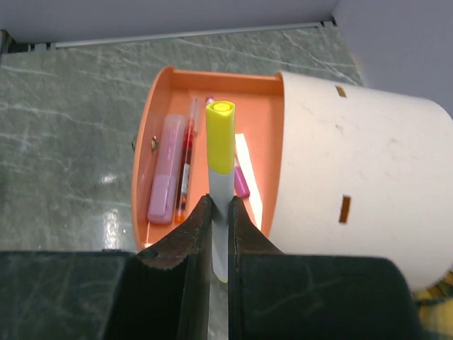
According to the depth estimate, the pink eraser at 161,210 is 26 centimetres from the camera.
